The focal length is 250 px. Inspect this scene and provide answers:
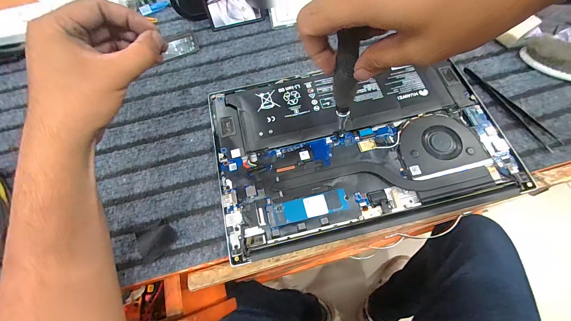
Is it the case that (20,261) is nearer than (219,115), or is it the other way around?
(20,261)

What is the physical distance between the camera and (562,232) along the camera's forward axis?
110.7 cm

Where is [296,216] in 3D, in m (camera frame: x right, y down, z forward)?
(0.011, 0.057, 0.259)

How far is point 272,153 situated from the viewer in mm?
290

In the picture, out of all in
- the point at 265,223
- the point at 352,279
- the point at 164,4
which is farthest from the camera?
the point at 352,279

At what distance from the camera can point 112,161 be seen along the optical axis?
0.309 m

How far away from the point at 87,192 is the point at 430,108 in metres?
0.358

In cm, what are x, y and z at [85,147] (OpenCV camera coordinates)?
(-15.9, -1.0, 20.1)

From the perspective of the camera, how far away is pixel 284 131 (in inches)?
11.75

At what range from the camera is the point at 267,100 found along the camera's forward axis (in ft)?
1.033

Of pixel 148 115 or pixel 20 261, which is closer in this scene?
pixel 20 261

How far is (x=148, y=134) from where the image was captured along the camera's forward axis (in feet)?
1.059

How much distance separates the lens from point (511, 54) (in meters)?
0.343

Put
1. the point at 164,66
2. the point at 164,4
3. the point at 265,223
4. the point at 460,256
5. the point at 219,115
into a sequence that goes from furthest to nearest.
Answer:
the point at 460,256 > the point at 164,4 > the point at 164,66 > the point at 219,115 > the point at 265,223

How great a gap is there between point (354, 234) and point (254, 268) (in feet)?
0.355

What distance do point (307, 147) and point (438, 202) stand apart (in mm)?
148

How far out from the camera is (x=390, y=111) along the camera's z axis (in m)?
0.306

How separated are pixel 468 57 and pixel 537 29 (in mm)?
103

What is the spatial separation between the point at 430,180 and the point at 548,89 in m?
0.222

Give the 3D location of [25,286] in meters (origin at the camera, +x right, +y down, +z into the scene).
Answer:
(-0.176, 0.085, 0.172)

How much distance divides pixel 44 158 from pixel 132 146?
0.137 m

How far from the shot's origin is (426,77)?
1.050ft

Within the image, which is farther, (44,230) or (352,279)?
(352,279)
